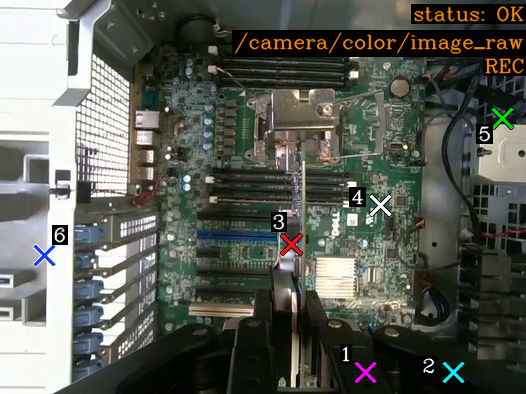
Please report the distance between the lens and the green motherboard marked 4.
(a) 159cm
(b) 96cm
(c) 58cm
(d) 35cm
(d)
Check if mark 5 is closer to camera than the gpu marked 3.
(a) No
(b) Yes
(a)
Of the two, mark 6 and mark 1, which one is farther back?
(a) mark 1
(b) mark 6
(b)
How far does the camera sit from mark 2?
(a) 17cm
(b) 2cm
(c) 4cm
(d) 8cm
(d)
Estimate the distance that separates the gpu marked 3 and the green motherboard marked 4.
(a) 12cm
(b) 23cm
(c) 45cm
(b)
